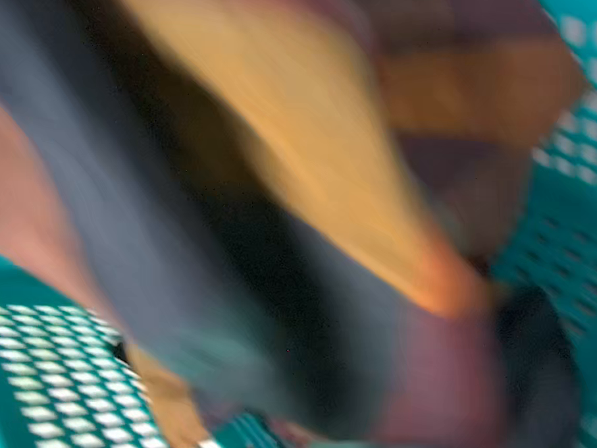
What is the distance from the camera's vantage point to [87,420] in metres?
0.216

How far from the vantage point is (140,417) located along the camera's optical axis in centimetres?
23.0

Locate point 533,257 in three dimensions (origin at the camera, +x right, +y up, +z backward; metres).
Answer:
(0.114, -0.015, -0.202)

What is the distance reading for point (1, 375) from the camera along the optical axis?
22.3cm

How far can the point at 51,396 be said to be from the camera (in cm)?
22.2

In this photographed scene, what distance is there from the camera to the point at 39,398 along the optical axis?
0.218m

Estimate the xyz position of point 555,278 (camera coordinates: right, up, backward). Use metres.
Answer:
(0.120, -0.024, -0.193)

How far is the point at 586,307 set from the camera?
18.2 cm

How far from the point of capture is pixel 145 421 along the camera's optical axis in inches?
9.01

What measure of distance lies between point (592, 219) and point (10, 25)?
0.219m

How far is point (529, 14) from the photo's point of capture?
130 mm

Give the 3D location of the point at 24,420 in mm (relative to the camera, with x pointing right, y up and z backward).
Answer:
(-112, -76, -204)

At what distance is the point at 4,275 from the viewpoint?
0.957 ft
